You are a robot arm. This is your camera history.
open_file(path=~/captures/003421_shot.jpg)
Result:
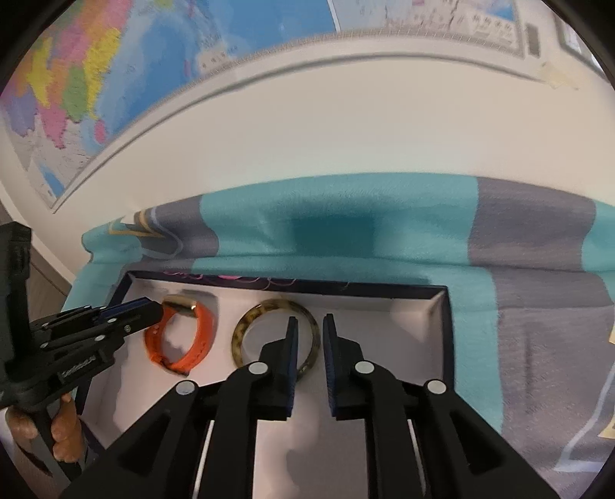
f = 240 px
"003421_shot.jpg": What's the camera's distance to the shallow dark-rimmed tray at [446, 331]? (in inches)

4.2 inches

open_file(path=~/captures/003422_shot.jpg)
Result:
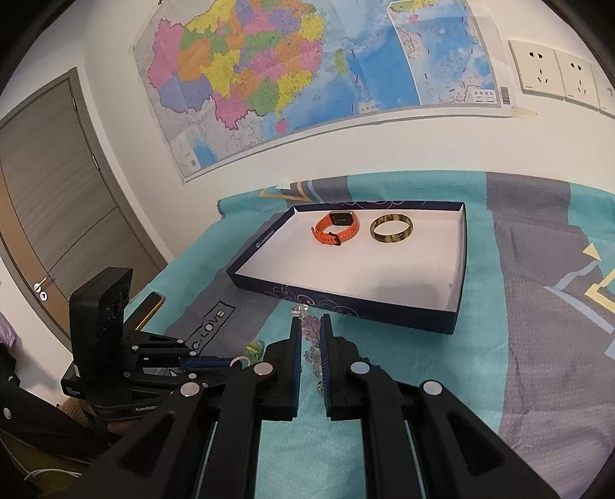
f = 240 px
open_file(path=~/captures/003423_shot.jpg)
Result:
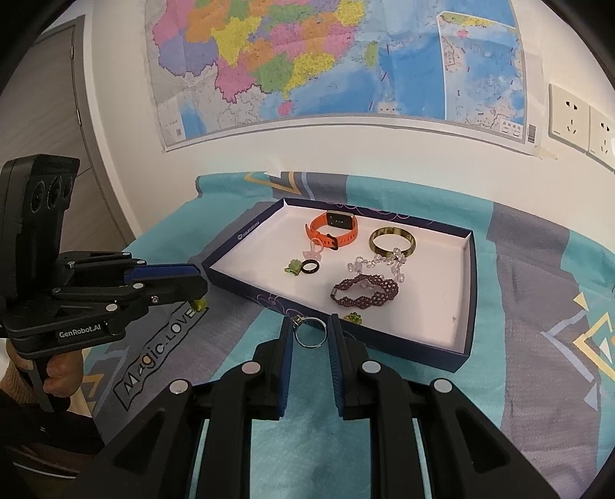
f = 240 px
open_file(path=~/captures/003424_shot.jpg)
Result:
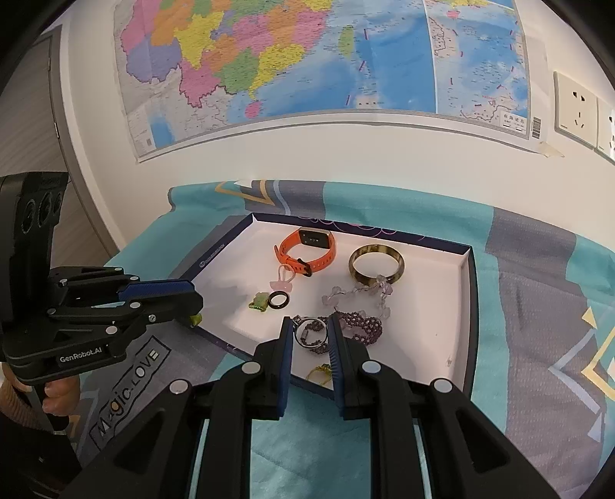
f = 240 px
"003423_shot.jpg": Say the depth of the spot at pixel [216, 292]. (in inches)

10.8 inches

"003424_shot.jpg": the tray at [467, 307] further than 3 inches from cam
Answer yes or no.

yes

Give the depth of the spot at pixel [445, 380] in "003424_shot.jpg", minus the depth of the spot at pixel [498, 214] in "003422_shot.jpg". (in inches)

-7.0 inches

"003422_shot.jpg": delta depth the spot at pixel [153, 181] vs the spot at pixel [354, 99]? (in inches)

21.9 inches

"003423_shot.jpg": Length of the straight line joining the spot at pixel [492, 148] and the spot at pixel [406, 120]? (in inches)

5.5 inches

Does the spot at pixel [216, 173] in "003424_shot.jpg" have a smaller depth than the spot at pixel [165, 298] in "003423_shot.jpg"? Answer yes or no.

no

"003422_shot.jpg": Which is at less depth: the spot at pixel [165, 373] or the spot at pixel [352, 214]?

the spot at pixel [165, 373]

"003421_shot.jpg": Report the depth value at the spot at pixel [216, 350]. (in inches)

6.3 inches

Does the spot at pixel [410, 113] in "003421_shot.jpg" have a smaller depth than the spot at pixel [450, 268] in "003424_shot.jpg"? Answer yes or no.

yes

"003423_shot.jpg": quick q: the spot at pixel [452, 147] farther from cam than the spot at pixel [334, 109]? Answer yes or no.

no

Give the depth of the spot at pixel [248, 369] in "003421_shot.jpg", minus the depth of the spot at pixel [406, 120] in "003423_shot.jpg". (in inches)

-8.3 inches

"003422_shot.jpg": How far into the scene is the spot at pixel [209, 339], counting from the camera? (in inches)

10.9 inches

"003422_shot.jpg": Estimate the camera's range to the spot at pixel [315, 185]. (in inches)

18.4 inches

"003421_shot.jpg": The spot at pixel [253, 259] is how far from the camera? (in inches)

8.9 inches

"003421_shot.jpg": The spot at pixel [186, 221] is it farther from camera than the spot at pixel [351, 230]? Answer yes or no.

yes

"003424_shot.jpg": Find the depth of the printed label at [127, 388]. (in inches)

6.7 inches

